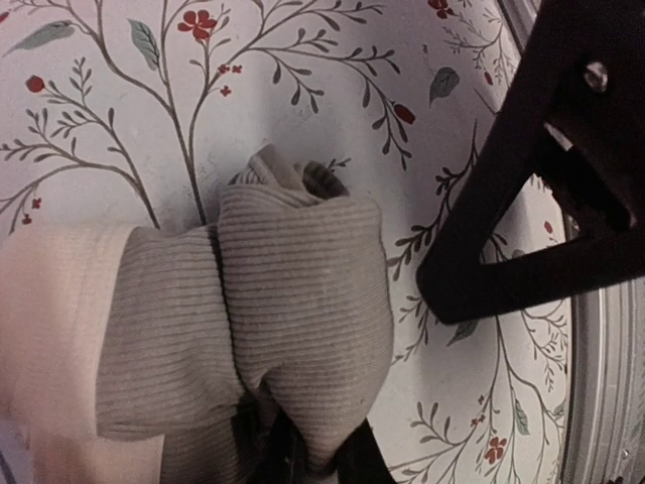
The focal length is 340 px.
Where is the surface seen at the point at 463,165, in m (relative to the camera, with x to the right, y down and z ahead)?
(0.064, -0.032, 0.142)

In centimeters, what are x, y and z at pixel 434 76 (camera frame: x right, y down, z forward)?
(5.4, -7.6, 14.4)

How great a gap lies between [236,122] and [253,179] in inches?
1.63

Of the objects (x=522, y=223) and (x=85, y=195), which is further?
(x=522, y=223)

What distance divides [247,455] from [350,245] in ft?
0.24

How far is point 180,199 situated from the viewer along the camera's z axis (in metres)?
0.10

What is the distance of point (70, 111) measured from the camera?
3.61 inches

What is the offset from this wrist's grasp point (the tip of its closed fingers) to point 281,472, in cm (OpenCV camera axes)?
(-0.8, -0.5, -3.6)

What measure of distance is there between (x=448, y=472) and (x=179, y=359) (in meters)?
0.14

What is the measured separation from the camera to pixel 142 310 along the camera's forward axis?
0.06m

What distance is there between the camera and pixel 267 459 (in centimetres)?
6.2

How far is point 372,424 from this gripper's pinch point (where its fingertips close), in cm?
3.4

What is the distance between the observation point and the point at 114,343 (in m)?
0.06

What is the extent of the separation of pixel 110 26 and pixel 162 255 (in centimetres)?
10.2

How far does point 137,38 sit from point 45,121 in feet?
0.15

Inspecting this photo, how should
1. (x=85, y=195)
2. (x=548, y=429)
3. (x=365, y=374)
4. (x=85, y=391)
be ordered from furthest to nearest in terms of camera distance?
(x=548, y=429)
(x=85, y=195)
(x=365, y=374)
(x=85, y=391)

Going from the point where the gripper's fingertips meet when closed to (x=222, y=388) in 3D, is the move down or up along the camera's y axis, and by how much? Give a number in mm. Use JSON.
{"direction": "up", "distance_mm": 17}

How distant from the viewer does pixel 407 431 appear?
4.71 inches

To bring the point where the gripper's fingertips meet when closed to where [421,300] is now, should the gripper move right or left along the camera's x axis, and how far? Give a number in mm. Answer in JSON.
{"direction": "right", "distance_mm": 39}

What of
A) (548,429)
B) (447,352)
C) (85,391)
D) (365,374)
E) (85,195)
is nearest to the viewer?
(85,391)

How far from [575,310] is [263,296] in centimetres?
20.8

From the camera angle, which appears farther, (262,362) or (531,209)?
(531,209)

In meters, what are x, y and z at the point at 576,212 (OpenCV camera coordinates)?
(0.101, -0.010, 0.109)

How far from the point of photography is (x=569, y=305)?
164 millimetres

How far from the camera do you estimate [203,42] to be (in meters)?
0.11

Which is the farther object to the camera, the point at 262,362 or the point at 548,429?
the point at 548,429

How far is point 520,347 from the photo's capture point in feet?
0.47
